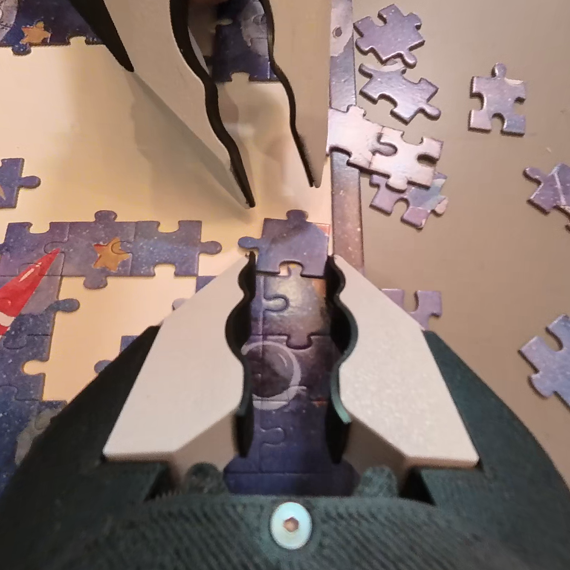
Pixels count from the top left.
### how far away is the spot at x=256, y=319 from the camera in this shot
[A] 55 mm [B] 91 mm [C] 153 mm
C

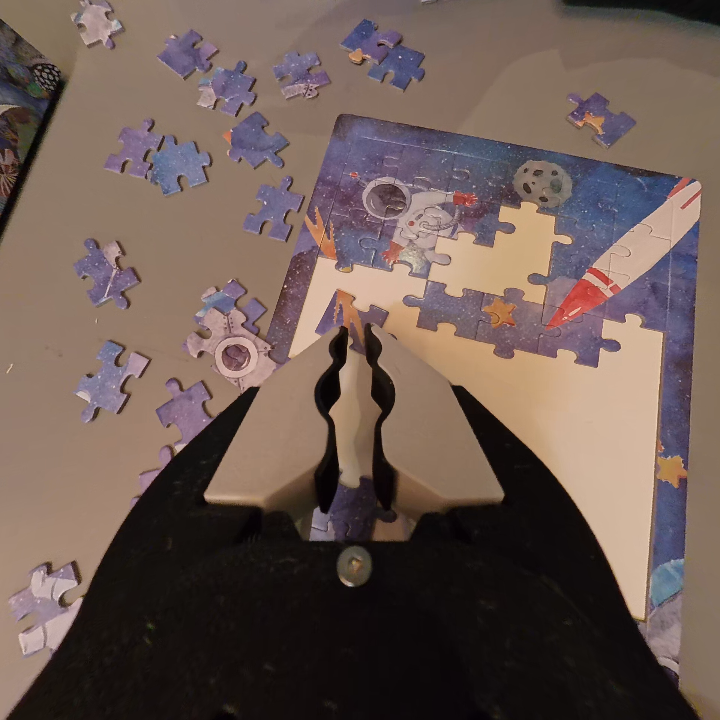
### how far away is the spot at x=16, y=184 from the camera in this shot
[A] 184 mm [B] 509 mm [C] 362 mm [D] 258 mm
A

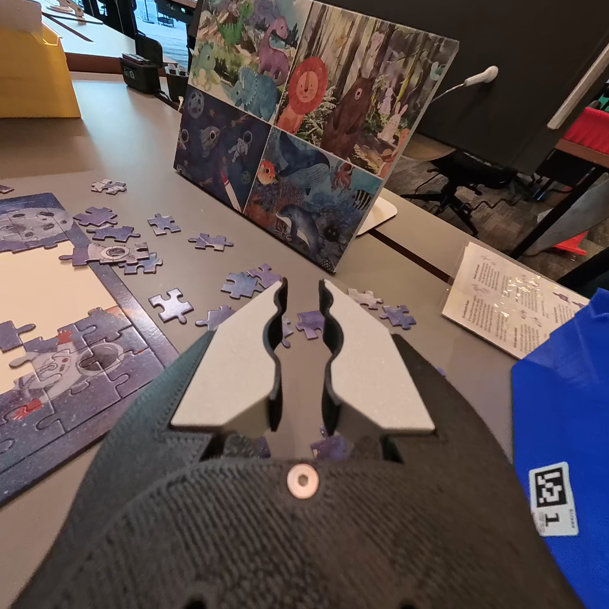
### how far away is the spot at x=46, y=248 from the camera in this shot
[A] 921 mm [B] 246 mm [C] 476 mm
B

